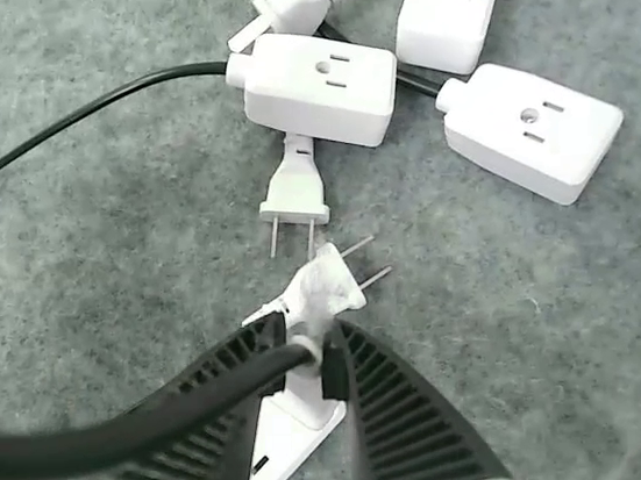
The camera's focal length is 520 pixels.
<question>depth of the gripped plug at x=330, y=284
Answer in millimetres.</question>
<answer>About 166 millimetres</answer>
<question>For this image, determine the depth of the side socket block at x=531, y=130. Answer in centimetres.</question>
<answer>About 16 centimetres</answer>
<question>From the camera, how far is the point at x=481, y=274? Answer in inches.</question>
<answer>About 7 inches</answer>
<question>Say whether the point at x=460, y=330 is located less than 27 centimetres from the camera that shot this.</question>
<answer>Yes</answer>
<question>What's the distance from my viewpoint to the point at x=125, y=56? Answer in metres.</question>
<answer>About 0.22 metres</answer>
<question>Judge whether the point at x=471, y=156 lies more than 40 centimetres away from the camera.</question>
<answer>No</answer>
